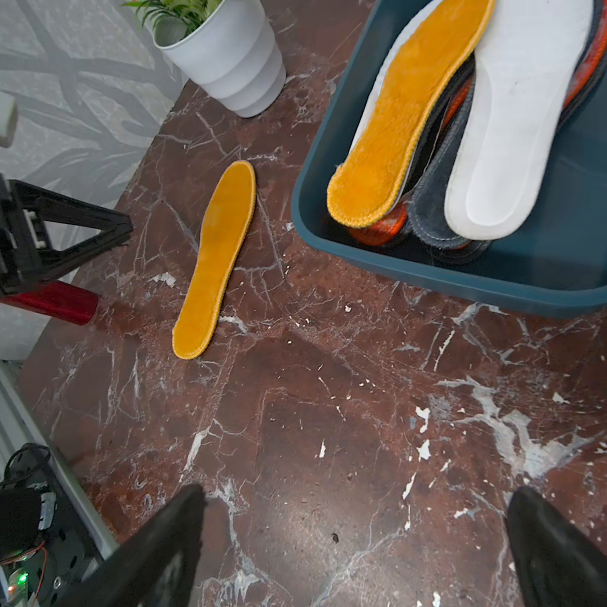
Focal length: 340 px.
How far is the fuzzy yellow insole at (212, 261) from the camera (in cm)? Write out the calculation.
Actual span: about 23.5 cm
Edges: (181, 358), (245, 161)
Apparent span = sqrt((245 - 181)^2 + (358 - 161)^2) = 207 px
Depth = focal length * actual span / apparent span = 340 * 23.5 / 207 = 38.6 cm
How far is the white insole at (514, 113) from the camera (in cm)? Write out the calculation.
Actual span: about 6.2 cm
Edges: (473, 101), (556, 127)
Apparent span = sqrt((556 - 473)^2 + (127 - 101)^2) = 87 px
Depth = focal length * actual span / apparent span = 340 * 6.2 / 87 = 24.2 cm
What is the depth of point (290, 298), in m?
0.34
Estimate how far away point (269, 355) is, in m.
0.33
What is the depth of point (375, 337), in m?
0.29
